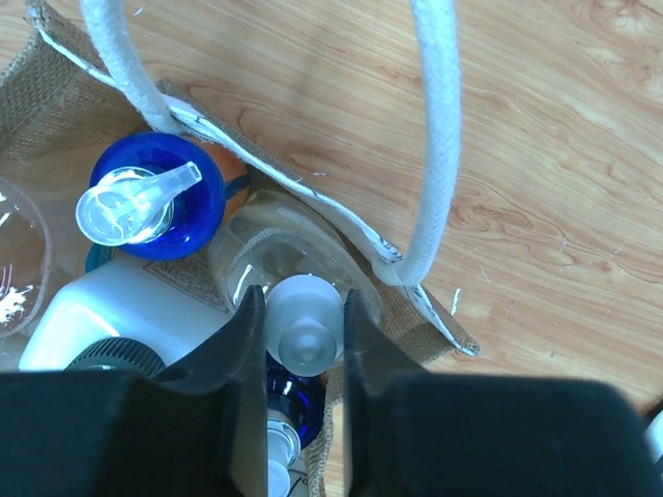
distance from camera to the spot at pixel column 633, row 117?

about 0.319 m

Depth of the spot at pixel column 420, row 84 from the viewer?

about 0.299 m

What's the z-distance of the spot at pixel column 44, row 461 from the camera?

about 0.030 m

